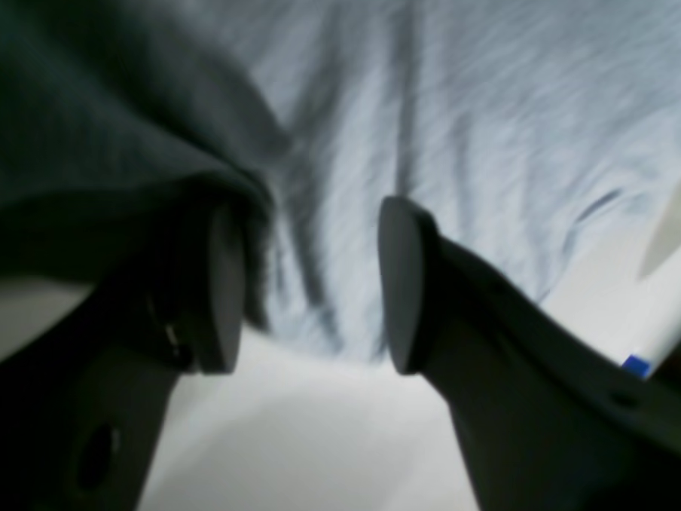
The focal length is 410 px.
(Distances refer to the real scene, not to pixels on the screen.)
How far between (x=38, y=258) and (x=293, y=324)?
7.7 cm

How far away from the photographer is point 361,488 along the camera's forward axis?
23.3cm

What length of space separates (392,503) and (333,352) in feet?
0.56

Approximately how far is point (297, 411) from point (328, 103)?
0.12 metres

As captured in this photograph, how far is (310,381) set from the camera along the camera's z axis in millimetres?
161

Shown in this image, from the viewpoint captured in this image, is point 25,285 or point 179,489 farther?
point 179,489

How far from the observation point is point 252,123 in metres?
0.10

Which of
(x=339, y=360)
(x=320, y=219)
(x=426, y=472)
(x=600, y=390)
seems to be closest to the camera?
(x=600, y=390)

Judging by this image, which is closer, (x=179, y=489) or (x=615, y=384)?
(x=615, y=384)

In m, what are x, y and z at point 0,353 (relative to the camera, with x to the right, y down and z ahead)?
(-0.079, 0.023, 0.090)

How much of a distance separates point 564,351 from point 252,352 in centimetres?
9.7

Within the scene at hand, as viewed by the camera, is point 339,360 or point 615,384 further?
point 339,360

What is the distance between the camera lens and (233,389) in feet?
0.45

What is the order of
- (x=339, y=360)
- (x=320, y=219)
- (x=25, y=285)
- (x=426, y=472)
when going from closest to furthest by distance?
(x=25, y=285) → (x=320, y=219) → (x=339, y=360) → (x=426, y=472)

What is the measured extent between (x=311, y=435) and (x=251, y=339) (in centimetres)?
6.9

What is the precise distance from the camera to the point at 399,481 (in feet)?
0.85

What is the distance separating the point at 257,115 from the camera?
0.10 m

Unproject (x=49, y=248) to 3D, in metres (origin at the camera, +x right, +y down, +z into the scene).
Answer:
(-0.065, -0.002, 0.088)

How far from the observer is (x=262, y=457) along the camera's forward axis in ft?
0.54

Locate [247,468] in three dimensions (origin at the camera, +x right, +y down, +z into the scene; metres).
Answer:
(-0.038, 0.086, 0.163)

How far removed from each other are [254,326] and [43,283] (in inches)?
2.35

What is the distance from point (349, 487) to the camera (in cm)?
22.3

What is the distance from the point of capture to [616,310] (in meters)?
0.36
